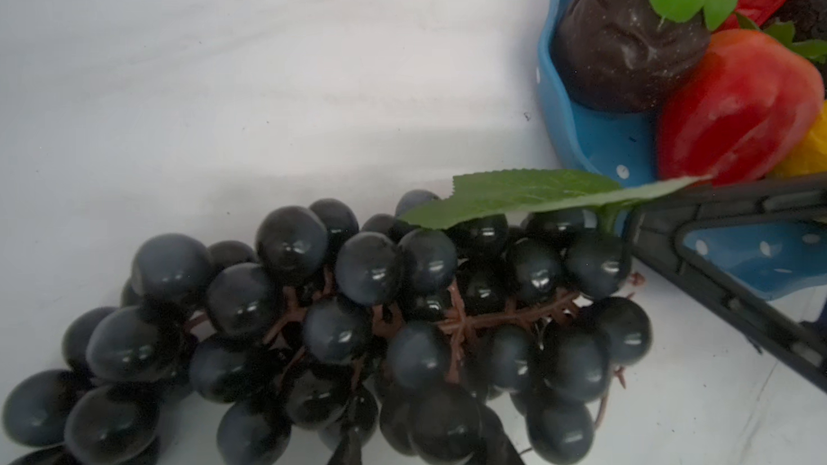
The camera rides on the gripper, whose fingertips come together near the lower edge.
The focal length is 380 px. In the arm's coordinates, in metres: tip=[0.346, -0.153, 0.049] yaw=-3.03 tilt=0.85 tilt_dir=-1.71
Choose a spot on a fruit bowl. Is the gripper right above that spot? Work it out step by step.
Fruit bowl: at (779, 258)
Where the gripper would land: (427, 455)
Gap right in the image ~ 0.191 m
Gap up in the image ~ 0.072 m
Image right, in the arm's axes = (cos(yaw), sin(yaw)) = (cos(-3.03), sin(-3.03)) = (-0.994, -0.111)
Image up, in the arm's axes = (-sin(yaw), cos(yaw)) = (0.111, -0.994)
Move = gap right * image right + gap up * image up = 0.191 * (-0.994, -0.111) + 0.072 * (0.111, -0.994) = (-0.182, -0.093) m
Goal = tip + move = (0.346, -0.153) + (-0.182, -0.093) = (0.164, -0.246) m
Length of the move = sqrt((-0.182)**2 + (-0.093)**2) = 0.204 m
Lined up (within 0.02 m)? 0.204 >= 0.02, so no
